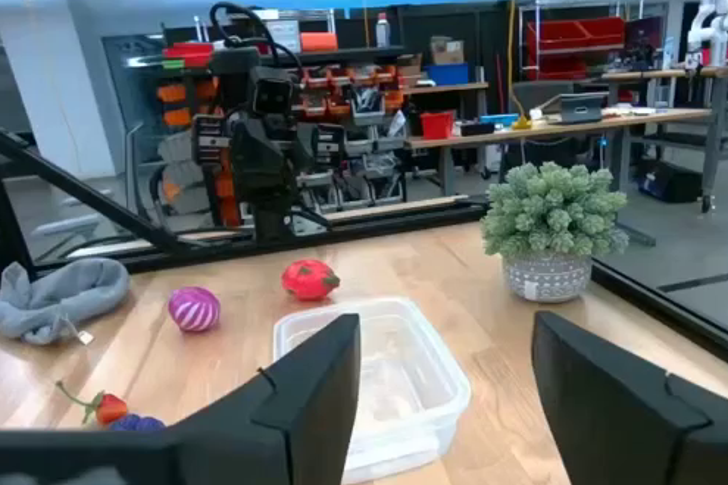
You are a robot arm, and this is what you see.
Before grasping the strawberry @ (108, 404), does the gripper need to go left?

yep

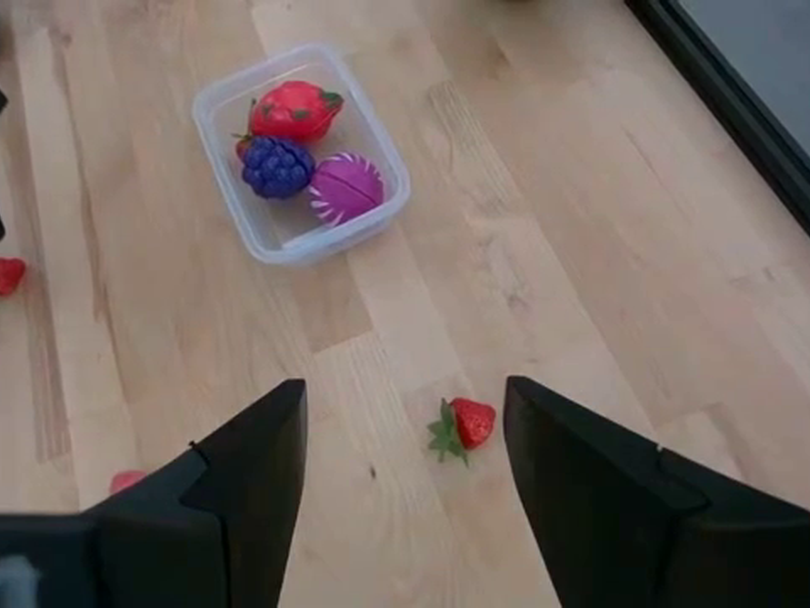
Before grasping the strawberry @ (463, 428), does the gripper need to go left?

nope

